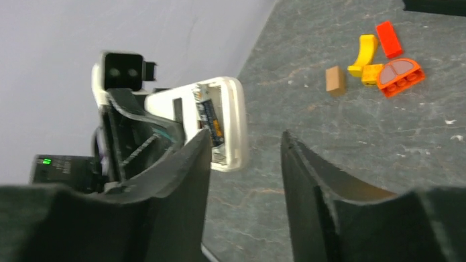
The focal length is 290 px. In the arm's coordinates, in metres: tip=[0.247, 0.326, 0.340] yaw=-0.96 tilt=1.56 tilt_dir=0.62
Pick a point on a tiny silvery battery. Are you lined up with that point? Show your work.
Tiny silvery battery: pixel (204, 104)
Going straight down, the gripper lands at: (425, 246)
Offset right in the picture ≈ -0.024 m
Offset up in the picture ≈ 0.025 m
Picture right, in the arm's axes = (cos(yaw), sin(yaw)) = (cos(-0.96), sin(-0.96)) = (0.574, -0.819)
Picture up, in the arm's axes = (-sin(yaw), cos(yaw)) = (0.819, 0.574)
Move = offset right × picture right + offset up × picture up = -0.024 × (0.574, -0.819) + 0.025 × (0.819, 0.574) = (0.007, 0.034) m
Target = tip + move = (0.247, 0.326) + (0.007, 0.034) = (0.254, 0.360) m
Length of the move = √(0.007² + 0.034²) = 0.035 m
Lined up (within 0.02 m)? 0.035 ≥ 0.02, so no
